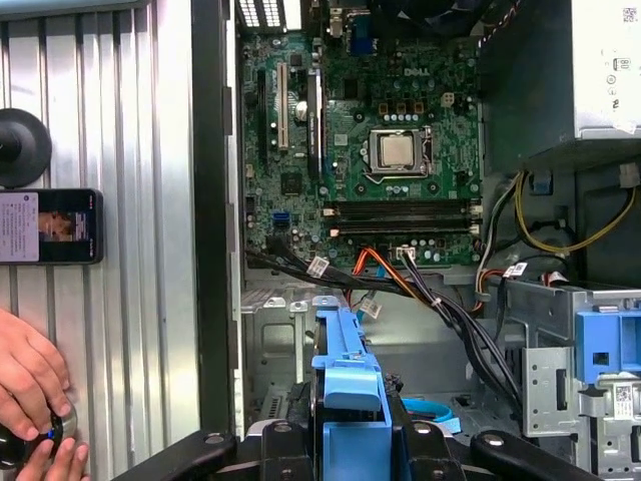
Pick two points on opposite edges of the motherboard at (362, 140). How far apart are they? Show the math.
Physical span ≈ 20.8 cm
Edge pixels: (362, 39), (362, 246)
Apparent span = 246 − 39 = 207 px
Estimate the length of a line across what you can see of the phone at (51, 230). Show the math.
Physical span ≈ 7.7 cm
Edge pixels: (51, 189), (51, 264)
Apparent span = 264 − 189 = 75 px
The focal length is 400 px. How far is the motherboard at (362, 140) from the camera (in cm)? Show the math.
Distance = focal length × physical span / apparent span = 400 × 20.8 / 207 = 40.2 cm
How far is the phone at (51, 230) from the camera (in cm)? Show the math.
Distance = focal length × physical span / apparent span = 400 × 7.7 / 75 = 41.1 cm
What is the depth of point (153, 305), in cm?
42.1
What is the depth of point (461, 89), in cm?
40.9
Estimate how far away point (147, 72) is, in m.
0.42
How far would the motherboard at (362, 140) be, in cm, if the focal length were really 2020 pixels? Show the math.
Distance = focal length × physical span / apparent span = 2020 × 20.8 / 207 = 203.0 cm
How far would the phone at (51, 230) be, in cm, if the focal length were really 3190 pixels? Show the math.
Distance = focal length × physical span / apparent span = 3190 × 7.7 / 75 = 327.5 cm
